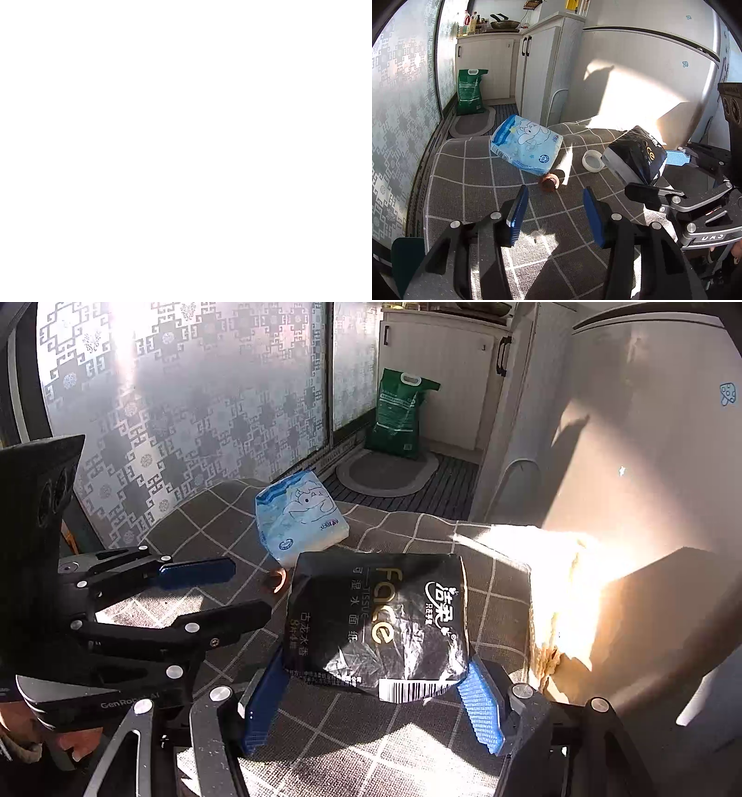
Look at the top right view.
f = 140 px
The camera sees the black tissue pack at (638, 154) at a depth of 113 mm.
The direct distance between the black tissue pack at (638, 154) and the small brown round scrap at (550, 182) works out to 92 mm.
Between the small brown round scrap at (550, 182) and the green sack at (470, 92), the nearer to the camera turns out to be the small brown round scrap.
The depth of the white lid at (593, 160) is 188 mm.
